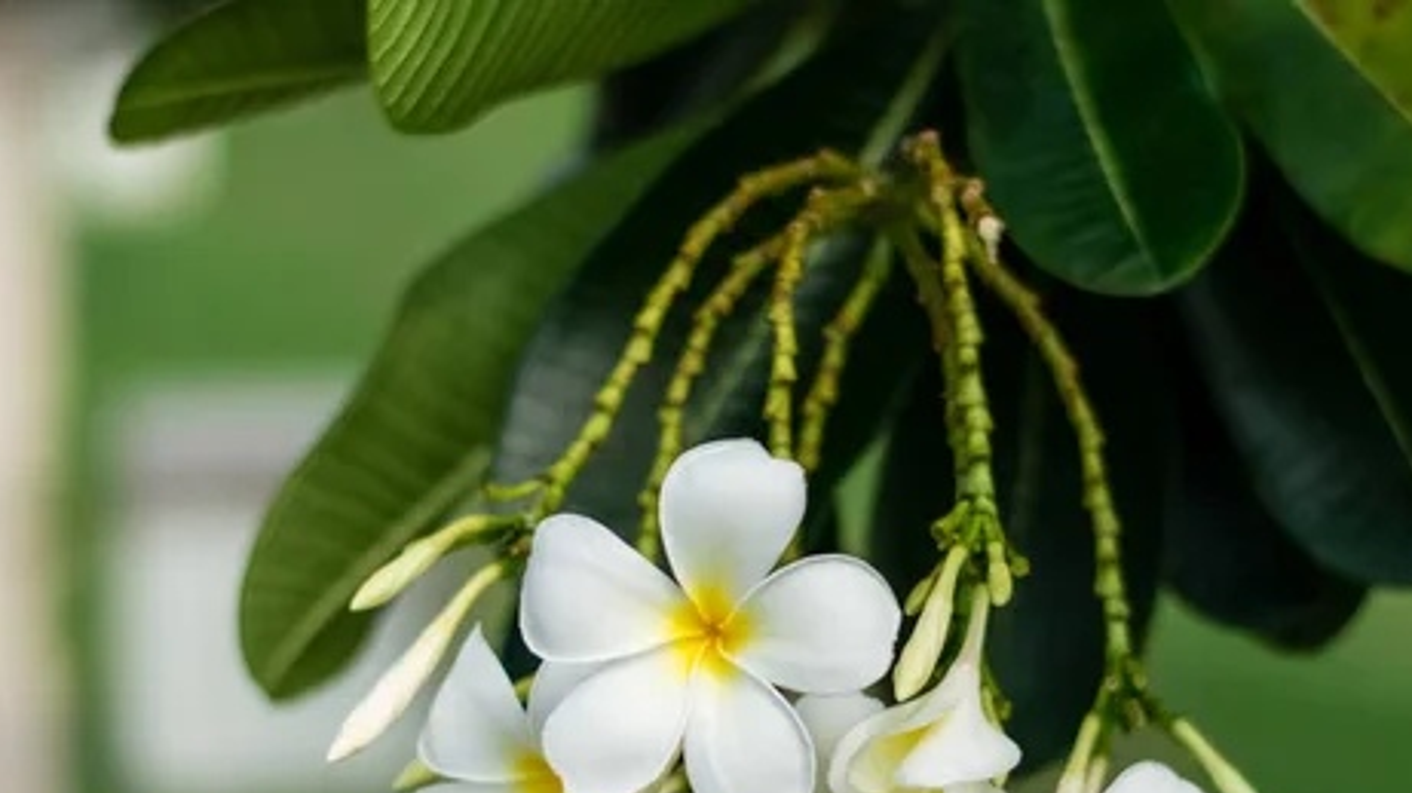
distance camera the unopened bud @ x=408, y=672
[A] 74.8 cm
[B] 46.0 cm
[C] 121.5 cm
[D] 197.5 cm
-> [A]
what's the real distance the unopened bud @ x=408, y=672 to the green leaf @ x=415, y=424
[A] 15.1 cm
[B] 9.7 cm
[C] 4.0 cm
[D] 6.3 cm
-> [A]
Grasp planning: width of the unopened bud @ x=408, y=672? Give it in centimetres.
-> 0.7 cm
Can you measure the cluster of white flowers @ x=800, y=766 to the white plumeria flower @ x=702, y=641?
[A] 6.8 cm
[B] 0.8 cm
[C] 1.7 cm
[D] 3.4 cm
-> [D]
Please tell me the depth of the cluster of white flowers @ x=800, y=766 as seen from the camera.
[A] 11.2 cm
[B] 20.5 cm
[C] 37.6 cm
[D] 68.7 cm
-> [D]
